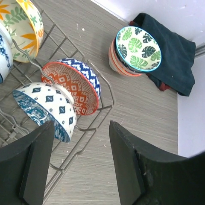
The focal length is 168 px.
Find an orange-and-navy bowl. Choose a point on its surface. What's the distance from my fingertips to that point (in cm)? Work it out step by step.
Where the fingertips would meet: at (81, 124), depth ≈ 14.9 cm
Orange-and-navy bowl: at (77, 87), depth ≈ 34.1 cm
Ahead = object depth − fingertip depth = 34.1 − 14.9 = 19.2 cm
Right of the fingertips ≈ -1.0 cm
Down from the fingertips ≈ -5.2 cm
Total distance = √(ahead² + right² + down²) = √(19.2² + (-1.0)² + (-5.2)²) = 19.9 cm
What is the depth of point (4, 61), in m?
0.226
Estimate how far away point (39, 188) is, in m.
0.099
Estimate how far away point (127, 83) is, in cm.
47.1
